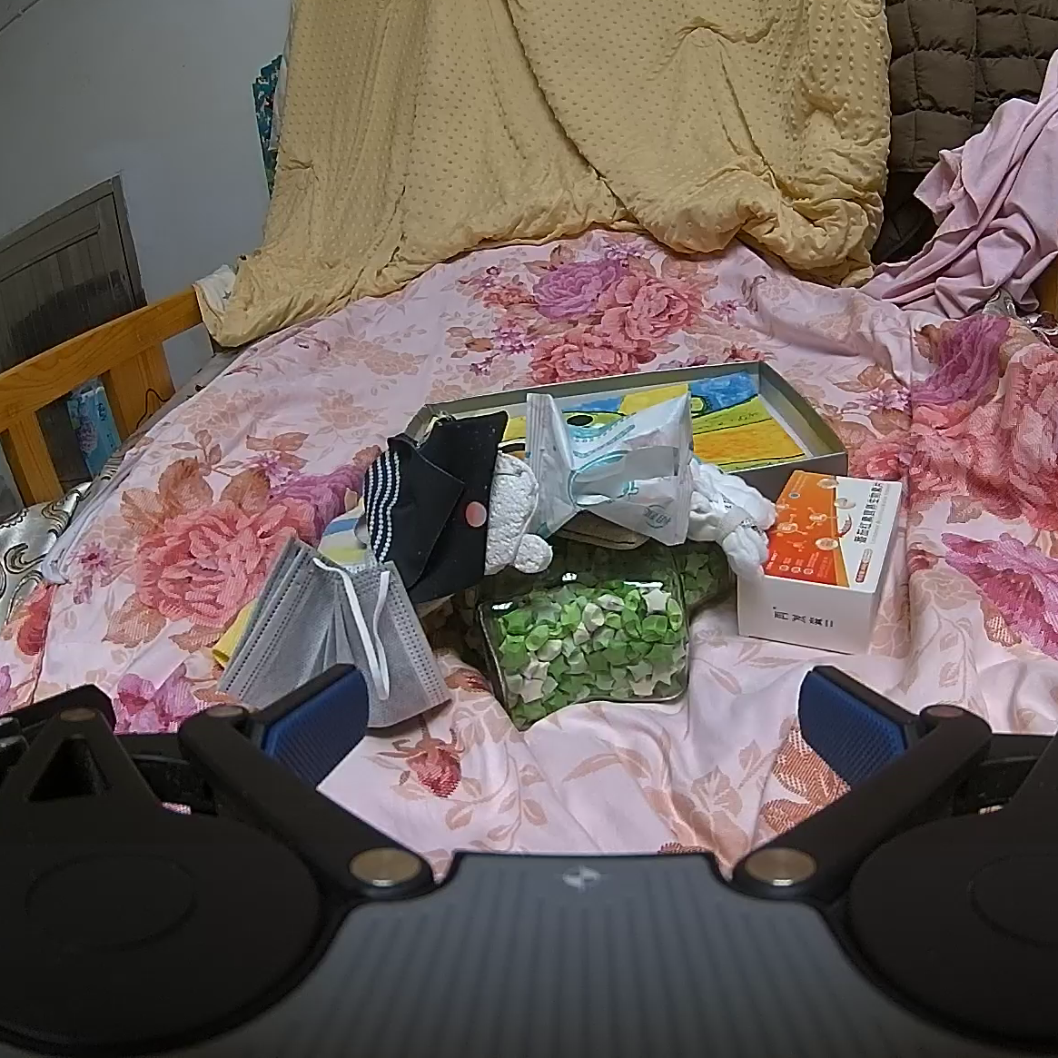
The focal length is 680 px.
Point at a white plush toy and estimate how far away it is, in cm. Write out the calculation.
Position in the image: (513, 486)
Edge pixels: (519, 459), (519, 570)
Span in the image = 570 − 459 = 111 px
Actual span ≈ 5.3 cm
Distance from the camera = focal length × actual span / span in the image = 680 × 5.3 / 111 = 32.5 cm
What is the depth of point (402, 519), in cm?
32.7
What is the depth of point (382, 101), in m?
1.096
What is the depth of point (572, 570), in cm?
34.4
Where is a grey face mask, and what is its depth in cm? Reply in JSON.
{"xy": [316, 613], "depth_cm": 29.8}
